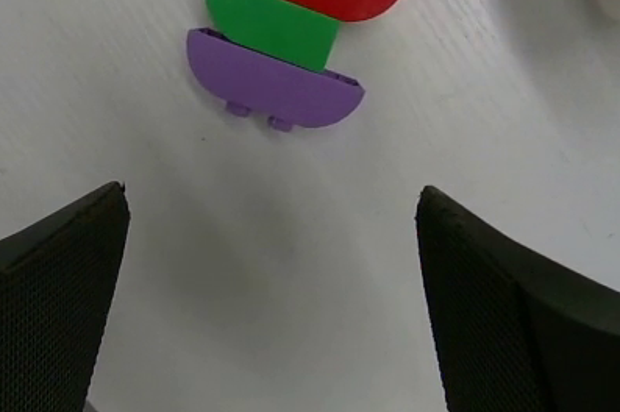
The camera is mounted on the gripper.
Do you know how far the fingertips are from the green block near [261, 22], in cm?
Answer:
7.8 centimetres
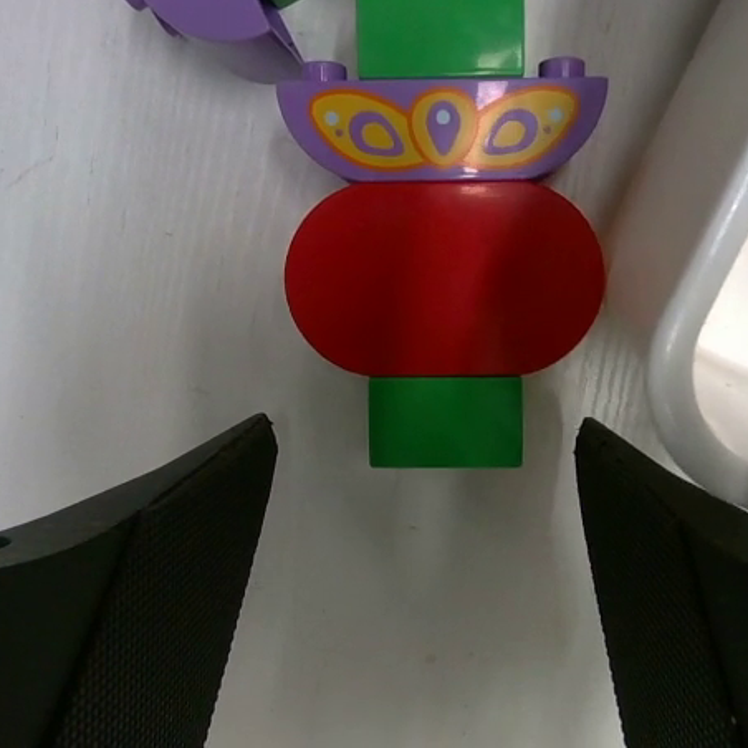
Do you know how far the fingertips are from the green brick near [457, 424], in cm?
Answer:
1.7 centimetres
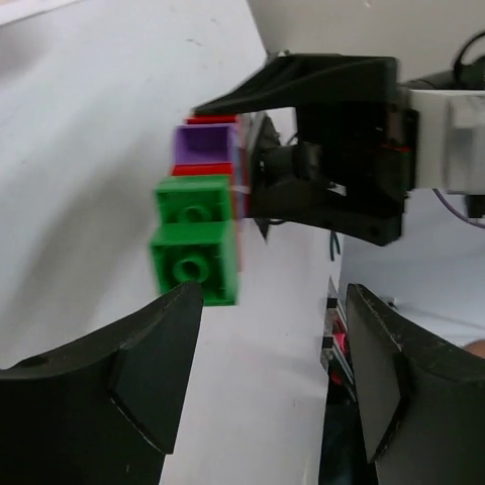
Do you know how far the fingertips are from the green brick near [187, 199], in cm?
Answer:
6.6 centimetres
